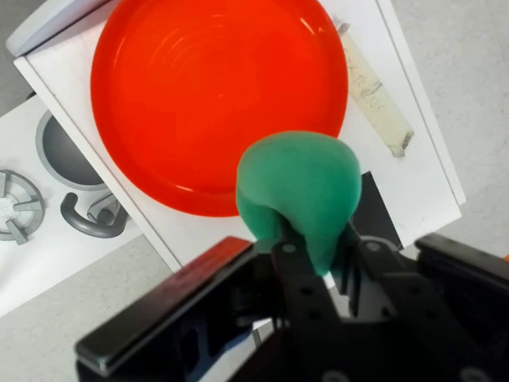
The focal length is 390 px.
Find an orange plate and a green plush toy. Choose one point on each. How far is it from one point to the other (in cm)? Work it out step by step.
Orange plate: pixel (219, 73), depth ≈ 28.8 cm
Green plush toy: pixel (299, 175), depth ≈ 15.1 cm
Offset in the image plane ≈ 9.0 cm
Depth offset = 28.8 − 15.1 = 13.7 cm
Total distance = √(offset in the image plane² + depth offset²) = √(9.0² + 13.7²) = 16.4 cm
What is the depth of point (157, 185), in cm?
30.3
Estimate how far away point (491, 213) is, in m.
1.301
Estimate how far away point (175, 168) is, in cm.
30.7
